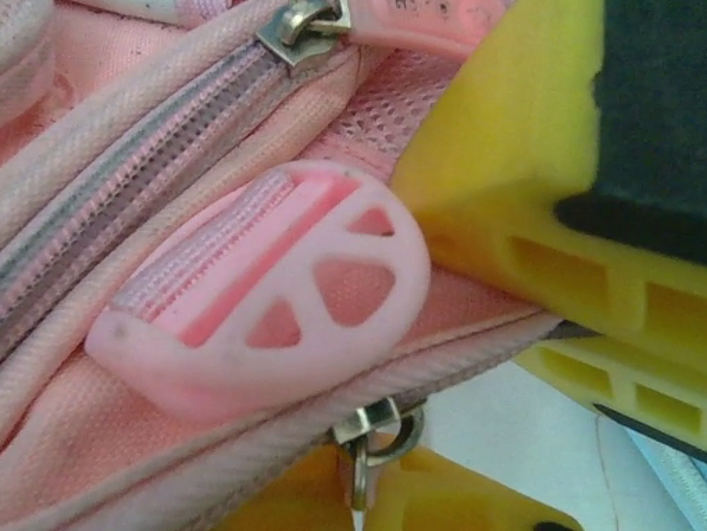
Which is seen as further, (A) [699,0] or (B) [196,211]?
(B) [196,211]

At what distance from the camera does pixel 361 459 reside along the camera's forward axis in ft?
0.246

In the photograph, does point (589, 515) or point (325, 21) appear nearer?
point (325, 21)

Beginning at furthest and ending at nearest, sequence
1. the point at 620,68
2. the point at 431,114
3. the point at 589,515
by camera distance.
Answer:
the point at 589,515
the point at 431,114
the point at 620,68

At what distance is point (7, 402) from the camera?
0.061 meters

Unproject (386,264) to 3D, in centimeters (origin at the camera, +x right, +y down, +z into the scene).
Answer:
(0.4, 0.0, 6.3)

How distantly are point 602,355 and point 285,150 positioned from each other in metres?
0.050

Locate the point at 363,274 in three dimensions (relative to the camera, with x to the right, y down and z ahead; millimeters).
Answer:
(1, 1, 64)

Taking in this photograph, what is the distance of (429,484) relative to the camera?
7.4cm

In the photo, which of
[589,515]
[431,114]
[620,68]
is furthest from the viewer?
[589,515]

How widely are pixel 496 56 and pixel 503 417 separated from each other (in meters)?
0.170

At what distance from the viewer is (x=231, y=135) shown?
2.98 inches

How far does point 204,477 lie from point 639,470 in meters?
0.205

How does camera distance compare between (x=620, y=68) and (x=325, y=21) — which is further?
(x=325, y=21)

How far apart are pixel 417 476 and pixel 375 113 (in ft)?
0.179

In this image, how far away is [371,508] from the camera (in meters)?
0.069

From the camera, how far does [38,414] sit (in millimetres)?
61

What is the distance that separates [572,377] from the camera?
73 millimetres

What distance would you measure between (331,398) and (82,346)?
0.031 metres

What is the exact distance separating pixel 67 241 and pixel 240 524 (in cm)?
4.1

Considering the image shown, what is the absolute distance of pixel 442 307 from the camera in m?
0.065

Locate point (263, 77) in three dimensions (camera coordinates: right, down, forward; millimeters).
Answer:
(-13, -27, 77)

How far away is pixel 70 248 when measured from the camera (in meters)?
0.066
